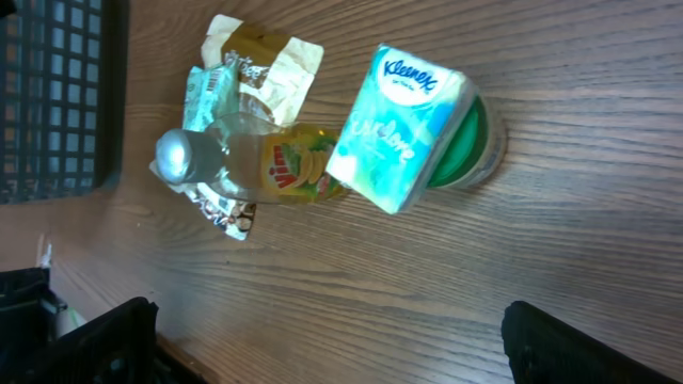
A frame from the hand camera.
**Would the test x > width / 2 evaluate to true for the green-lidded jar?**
Yes

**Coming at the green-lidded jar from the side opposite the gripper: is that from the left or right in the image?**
Right

